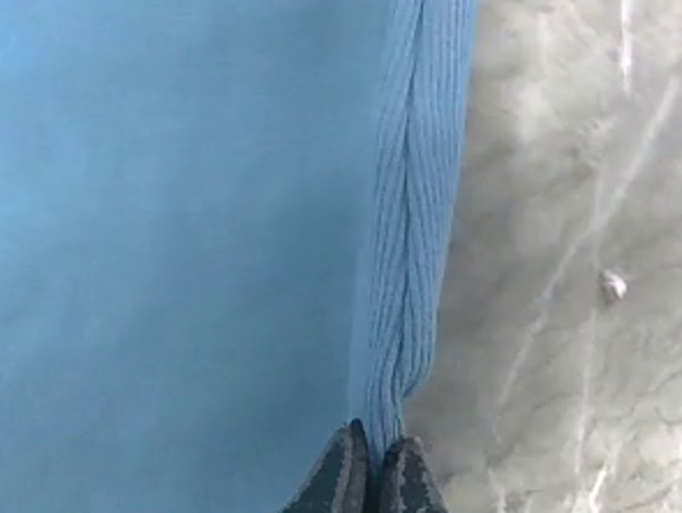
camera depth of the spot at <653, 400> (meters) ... 0.235
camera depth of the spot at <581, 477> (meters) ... 0.232
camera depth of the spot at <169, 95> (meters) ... 0.190
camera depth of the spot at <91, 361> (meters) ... 0.191
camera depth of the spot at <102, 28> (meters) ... 0.186
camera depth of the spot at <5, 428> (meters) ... 0.188
